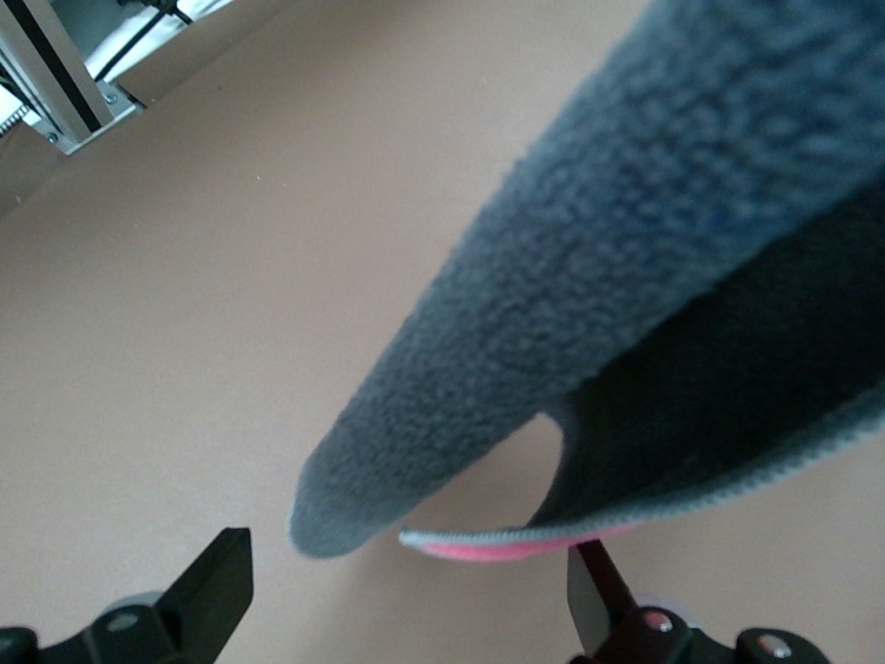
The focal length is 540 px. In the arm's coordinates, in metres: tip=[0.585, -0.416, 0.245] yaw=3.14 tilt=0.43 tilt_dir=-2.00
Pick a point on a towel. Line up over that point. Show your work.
Towel: at (665, 284)
Where the gripper would land: (373, 520)
Offset right in the image ≈ 0.034 m
Offset up in the image ≈ 0.047 m
Image right, in the arm's axes = (cos(yaw), sin(yaw)) = (cos(3.14), sin(3.14)) = (-1.000, 0.002)
Image up, in the arm's axes = (-sin(yaw), cos(yaw)) = (-0.002, -1.000)
Move = offset right × image right + offset up × image up = 0.034 × (-1.000, 0.002) + 0.047 × (-0.002, -1.000) = (-0.034, -0.047) m
New position = tip + move = (0.585, -0.416) + (-0.034, -0.047) = (0.551, -0.463) m
Distance to move = √((-0.034)² + (-0.047)²) = 0.058 m
Lined up before the move (within 0.02 m)? 0.058 ≥ 0.02, so no
